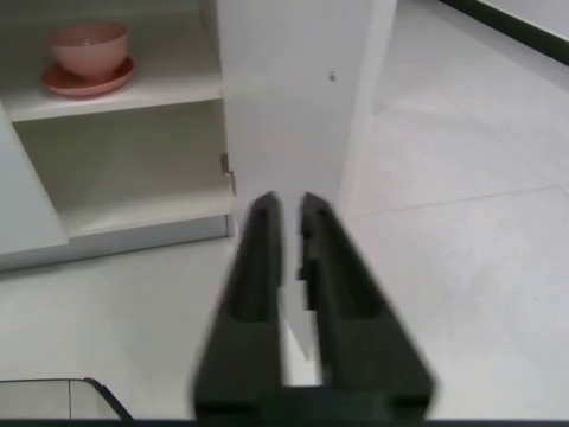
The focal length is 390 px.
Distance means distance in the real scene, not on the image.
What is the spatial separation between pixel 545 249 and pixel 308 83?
86.0 cm

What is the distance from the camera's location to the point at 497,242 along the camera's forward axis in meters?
0.973

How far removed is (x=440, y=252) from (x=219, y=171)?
566mm

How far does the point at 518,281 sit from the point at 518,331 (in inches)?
5.11

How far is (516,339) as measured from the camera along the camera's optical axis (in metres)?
0.802

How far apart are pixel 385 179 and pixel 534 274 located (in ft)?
1.399

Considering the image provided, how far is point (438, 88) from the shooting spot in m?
1.487

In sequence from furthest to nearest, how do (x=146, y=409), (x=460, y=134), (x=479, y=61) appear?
(x=479, y=61) → (x=460, y=134) → (x=146, y=409)

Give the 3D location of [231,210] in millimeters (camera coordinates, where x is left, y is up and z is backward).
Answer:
(120, 7, -867)

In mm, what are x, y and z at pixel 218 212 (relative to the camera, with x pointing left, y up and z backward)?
(150, 2, -867)

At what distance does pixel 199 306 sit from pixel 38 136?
2.085 feet

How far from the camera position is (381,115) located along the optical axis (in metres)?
1.343

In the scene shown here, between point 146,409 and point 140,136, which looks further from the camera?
point 140,136

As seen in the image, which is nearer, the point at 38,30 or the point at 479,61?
the point at 38,30

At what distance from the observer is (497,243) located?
3.184ft

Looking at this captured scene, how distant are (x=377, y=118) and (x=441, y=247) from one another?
56.5 cm

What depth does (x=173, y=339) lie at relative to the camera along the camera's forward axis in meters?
0.775

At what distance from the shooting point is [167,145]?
976 millimetres

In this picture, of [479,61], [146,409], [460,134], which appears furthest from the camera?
[479,61]

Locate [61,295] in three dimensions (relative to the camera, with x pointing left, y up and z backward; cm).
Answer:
(49.6, -18.3, -82.6)

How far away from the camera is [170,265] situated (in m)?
0.887

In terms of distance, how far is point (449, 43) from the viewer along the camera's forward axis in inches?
69.95
